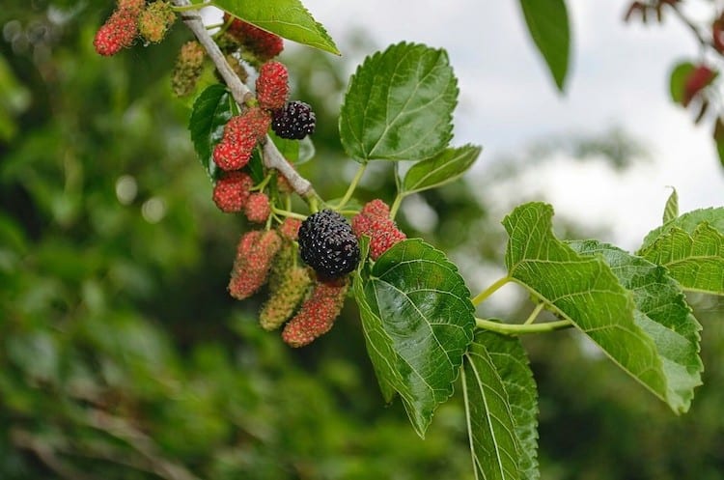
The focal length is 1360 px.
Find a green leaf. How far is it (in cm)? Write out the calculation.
Position in the image: (580, 294)
Endpoints: (509, 216), (665, 396)
Size in the image = sqrt((665 - 509)**2 + (396 - 216)**2) = 238 px
Actual size ~ 6.1 cm
Distance = focal length * actual size / size in the image = 1360 * 6.1 / 238 = 34.9 cm
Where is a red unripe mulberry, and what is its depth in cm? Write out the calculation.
Position in the image: (317, 313)
Endpoints: (290, 345), (346, 278)
Size in the image = sqrt((346 - 290)**2 + (345 - 278)**2) = 87 px
Actual size ~ 2.5 cm
Distance = focal length * actual size / size in the image = 1360 * 2.5 / 87 = 39.1 cm
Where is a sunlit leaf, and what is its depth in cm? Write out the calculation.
Position in the image: (414, 325)
Endpoints: (406, 240), (424, 434)
Size in the image = sqrt((424 - 406)**2 + (434 - 240)**2) = 195 px
Actual size ~ 5.2 cm
Distance = focal length * actual size / size in the image = 1360 * 5.2 / 195 = 36.3 cm
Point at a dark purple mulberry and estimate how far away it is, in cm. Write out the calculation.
Position in the image: (293, 121)
Endpoints: (271, 125), (316, 117)
Size in the image = sqrt((316 - 271)**2 + (125 - 117)**2) = 46 px
Actual size ~ 1.3 cm
Distance = focal length * actual size / size in the image = 1360 * 1.3 / 46 = 38.4 cm
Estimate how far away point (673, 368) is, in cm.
33.6
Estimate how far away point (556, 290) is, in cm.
35.9
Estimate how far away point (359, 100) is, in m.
0.43
